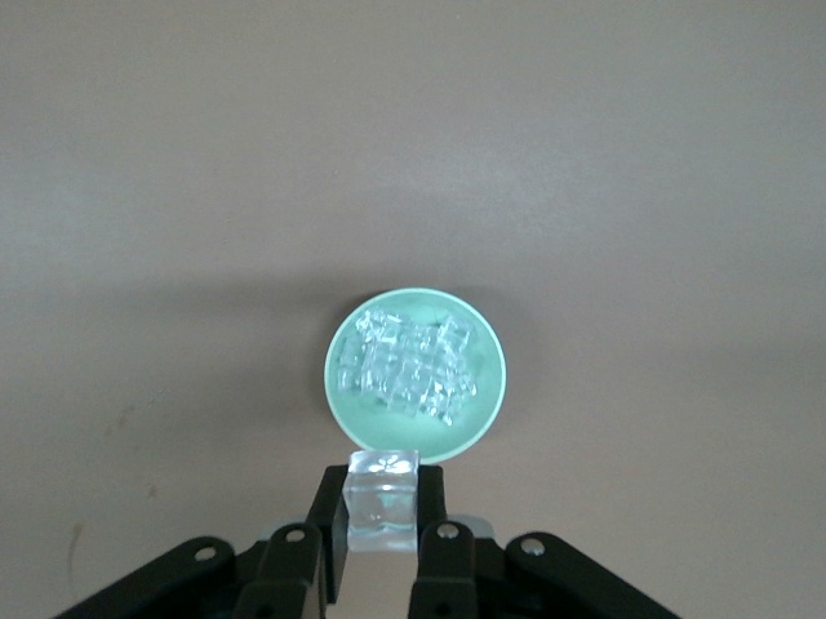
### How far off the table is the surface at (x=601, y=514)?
0 mm

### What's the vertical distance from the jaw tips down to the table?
260 mm

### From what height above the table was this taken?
412 mm

